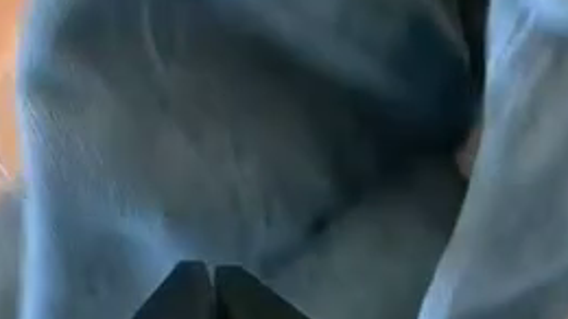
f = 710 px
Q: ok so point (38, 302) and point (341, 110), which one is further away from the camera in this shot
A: Point (341, 110) is the more distant one.
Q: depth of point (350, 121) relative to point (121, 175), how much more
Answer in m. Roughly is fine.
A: 0.03 meters behind.
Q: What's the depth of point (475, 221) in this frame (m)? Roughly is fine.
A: Depth: 0.12 meters.
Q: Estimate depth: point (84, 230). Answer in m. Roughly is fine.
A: 0.11 meters from the camera.
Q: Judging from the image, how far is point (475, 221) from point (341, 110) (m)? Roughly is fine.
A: I'd say 0.04 meters.
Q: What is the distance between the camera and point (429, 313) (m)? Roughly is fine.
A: The camera is 0.12 meters from point (429, 313).
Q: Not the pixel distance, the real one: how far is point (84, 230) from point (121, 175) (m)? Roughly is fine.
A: About 0.01 meters.
